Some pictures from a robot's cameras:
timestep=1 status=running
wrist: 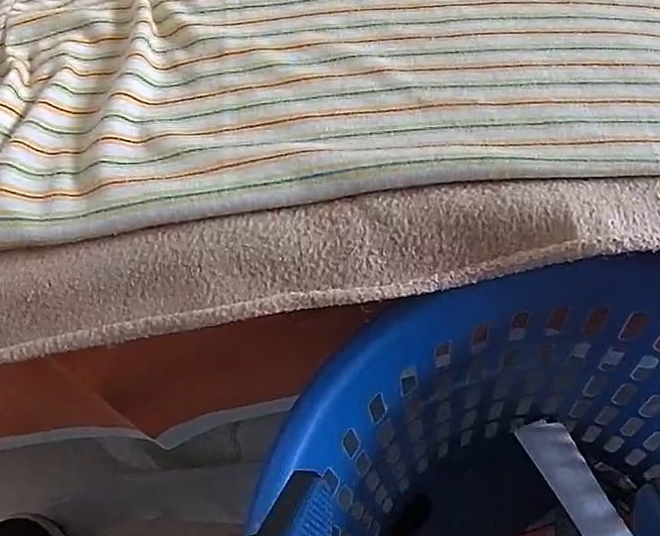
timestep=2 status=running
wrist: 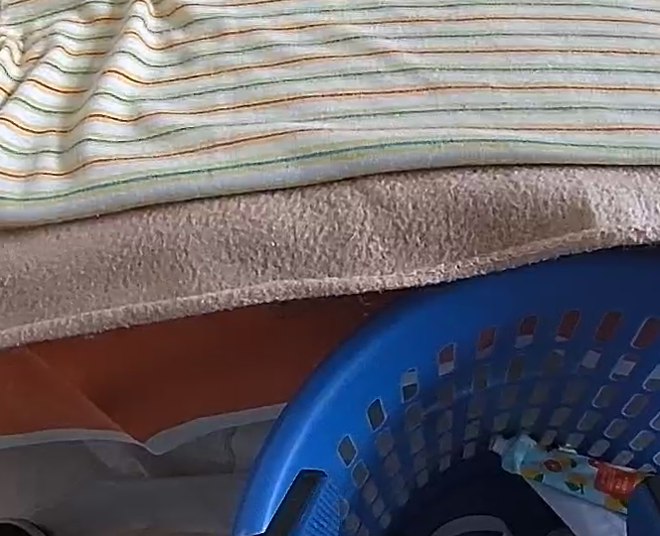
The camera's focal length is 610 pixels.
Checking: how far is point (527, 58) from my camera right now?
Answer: 6.7 inches
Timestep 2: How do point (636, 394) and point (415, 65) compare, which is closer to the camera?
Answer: point (415, 65)
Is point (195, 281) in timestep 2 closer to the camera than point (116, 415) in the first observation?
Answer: yep
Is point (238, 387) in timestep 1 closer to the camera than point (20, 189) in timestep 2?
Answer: nope
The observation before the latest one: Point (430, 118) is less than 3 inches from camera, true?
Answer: nope
